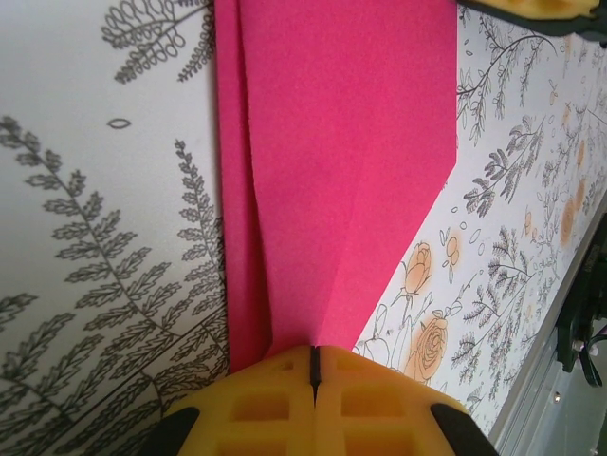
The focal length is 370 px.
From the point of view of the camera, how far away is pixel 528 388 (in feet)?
0.909

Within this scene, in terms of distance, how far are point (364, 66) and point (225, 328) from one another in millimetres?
70

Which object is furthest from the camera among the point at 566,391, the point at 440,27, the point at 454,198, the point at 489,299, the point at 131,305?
the point at 566,391

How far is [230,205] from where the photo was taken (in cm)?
7.3

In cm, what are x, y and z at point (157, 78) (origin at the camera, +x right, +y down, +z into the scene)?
(-2.5, -2.5, 6.1)

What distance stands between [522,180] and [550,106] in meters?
0.057

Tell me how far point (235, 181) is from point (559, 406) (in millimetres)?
433

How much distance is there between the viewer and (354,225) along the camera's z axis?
9.7 cm

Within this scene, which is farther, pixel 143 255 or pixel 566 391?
pixel 566 391

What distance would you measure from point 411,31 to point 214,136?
0.069 m

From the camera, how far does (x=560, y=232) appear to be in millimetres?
280

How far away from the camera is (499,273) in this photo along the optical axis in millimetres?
194

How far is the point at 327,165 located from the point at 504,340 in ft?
0.621

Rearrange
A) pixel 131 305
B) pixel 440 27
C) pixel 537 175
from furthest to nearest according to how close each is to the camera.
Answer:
pixel 537 175
pixel 440 27
pixel 131 305

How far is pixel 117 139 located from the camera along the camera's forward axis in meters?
0.058

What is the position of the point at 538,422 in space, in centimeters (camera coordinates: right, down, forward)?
(19.5, 16.3, 30.8)

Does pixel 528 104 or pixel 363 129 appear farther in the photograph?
pixel 528 104

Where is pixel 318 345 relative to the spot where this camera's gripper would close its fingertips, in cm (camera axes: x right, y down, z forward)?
(0.1, -0.4, 0.2)

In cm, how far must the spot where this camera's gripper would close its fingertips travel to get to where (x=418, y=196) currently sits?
6.2

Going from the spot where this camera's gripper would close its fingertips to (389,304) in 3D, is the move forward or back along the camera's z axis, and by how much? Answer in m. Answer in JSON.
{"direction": "forward", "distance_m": 0.028}

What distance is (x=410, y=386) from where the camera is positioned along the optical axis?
0.070 metres

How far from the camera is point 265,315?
0.081 m

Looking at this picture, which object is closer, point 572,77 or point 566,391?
point 572,77

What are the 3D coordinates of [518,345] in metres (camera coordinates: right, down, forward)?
(0.139, 0.077, 0.241)

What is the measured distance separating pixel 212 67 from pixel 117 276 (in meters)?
0.041

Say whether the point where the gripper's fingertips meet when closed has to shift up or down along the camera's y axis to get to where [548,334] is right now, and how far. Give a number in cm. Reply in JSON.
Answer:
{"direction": "down", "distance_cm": 5.3}

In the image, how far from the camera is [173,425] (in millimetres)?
59
